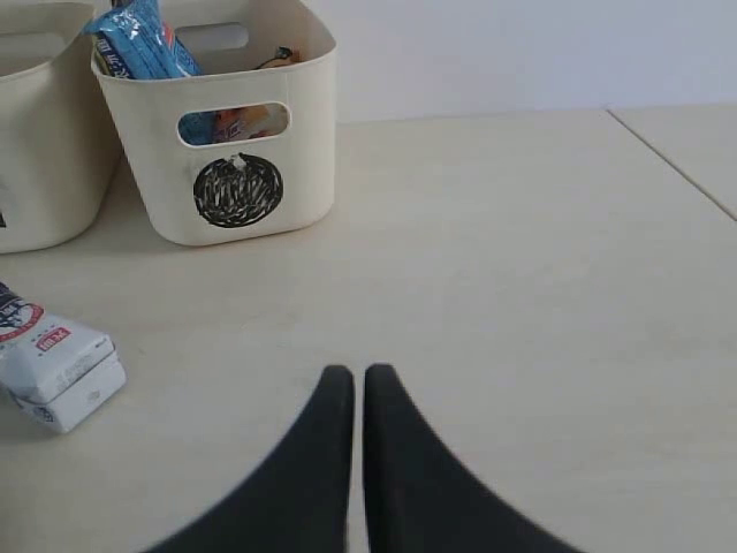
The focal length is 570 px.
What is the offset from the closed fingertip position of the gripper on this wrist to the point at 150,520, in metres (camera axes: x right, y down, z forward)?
(-0.106, 0.100, 0.162)

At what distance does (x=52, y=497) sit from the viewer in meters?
0.294

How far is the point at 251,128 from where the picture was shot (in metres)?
0.504

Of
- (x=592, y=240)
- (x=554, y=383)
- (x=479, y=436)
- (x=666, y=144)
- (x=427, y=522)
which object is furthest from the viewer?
(x=666, y=144)

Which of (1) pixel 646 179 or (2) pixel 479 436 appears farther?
(1) pixel 646 179

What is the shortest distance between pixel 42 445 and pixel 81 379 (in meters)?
0.043

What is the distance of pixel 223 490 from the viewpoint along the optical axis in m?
0.295

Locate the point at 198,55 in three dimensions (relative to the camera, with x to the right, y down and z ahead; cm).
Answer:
(-17.5, -20.4, 59.5)

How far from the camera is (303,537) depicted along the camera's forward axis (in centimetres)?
6.1

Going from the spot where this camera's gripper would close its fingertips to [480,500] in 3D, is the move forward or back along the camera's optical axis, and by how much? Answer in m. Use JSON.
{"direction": "back", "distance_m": 0.049}

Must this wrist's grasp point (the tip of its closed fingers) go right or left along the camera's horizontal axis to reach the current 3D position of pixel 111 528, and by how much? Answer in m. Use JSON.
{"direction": "left", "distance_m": 0.124}

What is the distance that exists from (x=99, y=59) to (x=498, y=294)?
0.333m

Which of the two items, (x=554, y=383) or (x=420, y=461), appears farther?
(x=554, y=383)

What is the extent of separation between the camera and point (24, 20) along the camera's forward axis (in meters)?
0.570

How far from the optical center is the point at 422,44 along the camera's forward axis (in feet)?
2.029

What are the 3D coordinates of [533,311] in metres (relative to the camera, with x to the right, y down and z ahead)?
(0.117, 0.042, 0.399)

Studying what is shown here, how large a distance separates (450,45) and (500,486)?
477mm

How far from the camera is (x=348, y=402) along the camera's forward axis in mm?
99

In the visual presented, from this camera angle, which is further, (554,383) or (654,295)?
(654,295)

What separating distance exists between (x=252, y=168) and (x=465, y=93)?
0.326 meters

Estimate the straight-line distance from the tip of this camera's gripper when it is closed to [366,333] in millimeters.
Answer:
265

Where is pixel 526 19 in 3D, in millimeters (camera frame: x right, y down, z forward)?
(171, -249, 611)

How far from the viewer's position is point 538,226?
0.484 meters

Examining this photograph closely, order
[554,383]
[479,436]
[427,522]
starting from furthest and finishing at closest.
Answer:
[554,383]
[479,436]
[427,522]

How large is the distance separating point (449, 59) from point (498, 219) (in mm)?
230

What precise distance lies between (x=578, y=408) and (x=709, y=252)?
207mm

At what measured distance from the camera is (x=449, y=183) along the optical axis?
1.794 ft
